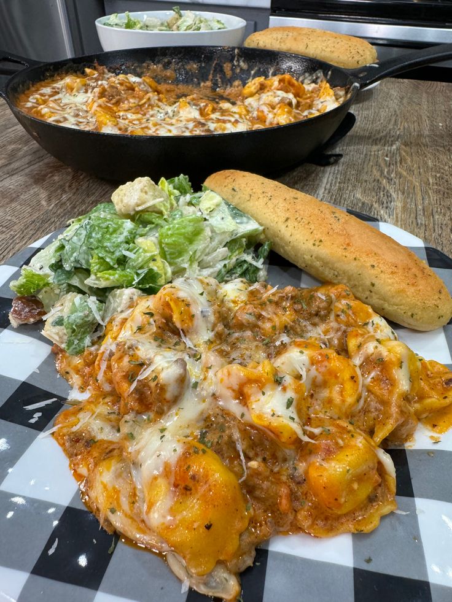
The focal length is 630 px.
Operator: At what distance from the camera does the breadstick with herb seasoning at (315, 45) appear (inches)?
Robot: About 34.8in from the camera.
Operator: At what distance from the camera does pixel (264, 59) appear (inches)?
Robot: About 31.6in from the camera.
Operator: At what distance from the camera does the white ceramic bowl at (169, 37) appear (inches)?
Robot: About 33.2in from the camera.
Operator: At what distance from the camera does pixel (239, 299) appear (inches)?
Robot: About 19.2in from the camera.
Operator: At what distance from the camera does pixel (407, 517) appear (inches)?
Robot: About 16.2in from the camera.
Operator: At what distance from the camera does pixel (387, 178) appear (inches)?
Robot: About 27.6in from the camera.
